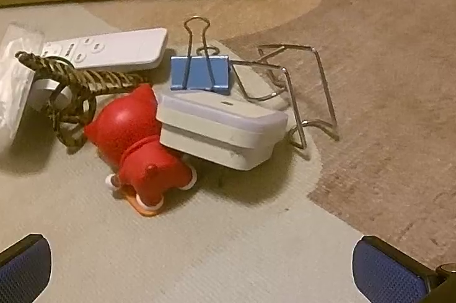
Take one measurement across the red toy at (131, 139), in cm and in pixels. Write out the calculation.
Actual size ≈ 6.8 cm
Endpoints: (111, 100), (163, 200)
Apparent size = √((163 - 111)² + (200 - 100)²) = 113 px
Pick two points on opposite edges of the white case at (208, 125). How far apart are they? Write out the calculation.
Actual size ≈ 6.5 cm
Endpoints: (157, 111), (274, 144)
Apparent size = √((274 - 157)² + (144 - 111)²) = 122 px
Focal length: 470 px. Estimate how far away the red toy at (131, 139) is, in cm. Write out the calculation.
Depth = focal length × actual size / apparent size = 470 × 6.8 / 113 = 28.3 cm
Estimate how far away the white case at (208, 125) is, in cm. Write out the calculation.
Depth = focal length × actual size / apparent size = 470 × 6.5 / 122 = 25.0 cm
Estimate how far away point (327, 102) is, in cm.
30.8
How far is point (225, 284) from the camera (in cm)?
23.3
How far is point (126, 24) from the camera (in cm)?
39.5
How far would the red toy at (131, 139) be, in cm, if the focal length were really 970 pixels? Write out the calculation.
Depth = focal length × actual size / apparent size = 970 × 6.8 / 113 = 58.4 cm
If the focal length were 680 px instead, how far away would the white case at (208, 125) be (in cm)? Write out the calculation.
Depth = focal length × actual size / apparent size = 680 × 6.5 / 122 = 36.2 cm
